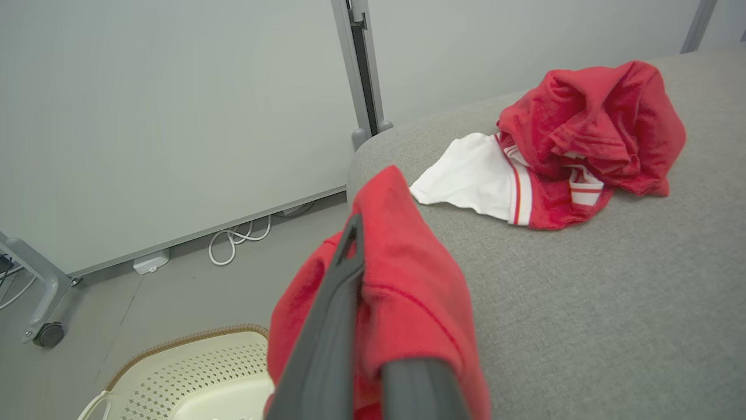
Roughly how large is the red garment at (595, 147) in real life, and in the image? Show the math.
Actual size ≈ 11.9 cm
Endpoints: (571, 70), (610, 196)
Apparent size = √((610 - 571)² + (196 - 70)²) = 132 px
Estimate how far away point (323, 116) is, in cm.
73.1
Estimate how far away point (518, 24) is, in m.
0.70
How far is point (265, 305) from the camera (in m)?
0.69
